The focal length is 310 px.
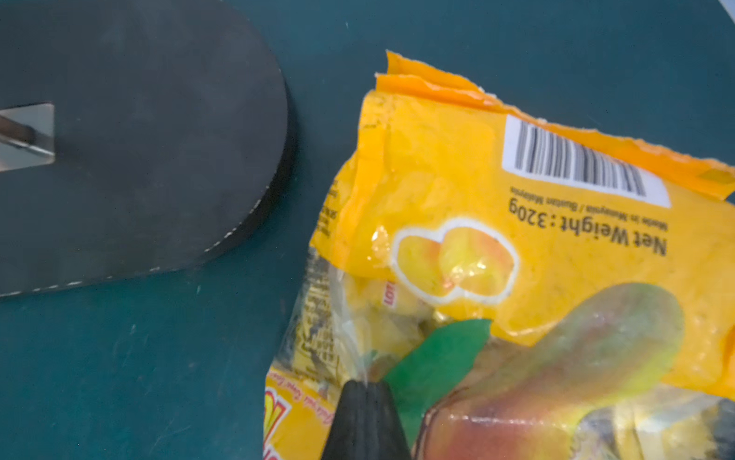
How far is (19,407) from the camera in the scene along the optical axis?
133 millimetres

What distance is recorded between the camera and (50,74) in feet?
0.43

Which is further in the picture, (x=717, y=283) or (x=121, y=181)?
(x=121, y=181)

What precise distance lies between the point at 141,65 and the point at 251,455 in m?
0.16

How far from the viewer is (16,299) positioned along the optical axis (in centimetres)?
13.7

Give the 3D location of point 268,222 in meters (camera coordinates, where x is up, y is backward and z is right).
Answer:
(0.003, -0.148, -0.047)

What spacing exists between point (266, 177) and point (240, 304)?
5.6 cm

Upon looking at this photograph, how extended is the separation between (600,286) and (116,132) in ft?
0.59

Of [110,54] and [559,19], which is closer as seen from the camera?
[110,54]

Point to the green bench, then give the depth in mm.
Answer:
(96, 386), 135 mm

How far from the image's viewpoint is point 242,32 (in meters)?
0.14

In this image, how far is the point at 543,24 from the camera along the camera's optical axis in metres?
0.17

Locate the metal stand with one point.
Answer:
(96, 143)

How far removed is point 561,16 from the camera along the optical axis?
0.17 meters

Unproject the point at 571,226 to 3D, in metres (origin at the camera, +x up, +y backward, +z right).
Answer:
(0.001, -0.086, 0.055)

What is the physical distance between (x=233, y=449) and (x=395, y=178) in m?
0.13

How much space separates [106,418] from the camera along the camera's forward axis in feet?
0.44

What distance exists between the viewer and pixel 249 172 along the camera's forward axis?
0.427 ft

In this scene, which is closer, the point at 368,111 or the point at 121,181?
the point at 368,111

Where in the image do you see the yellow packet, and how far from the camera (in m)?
(506, 240), 0.084 m
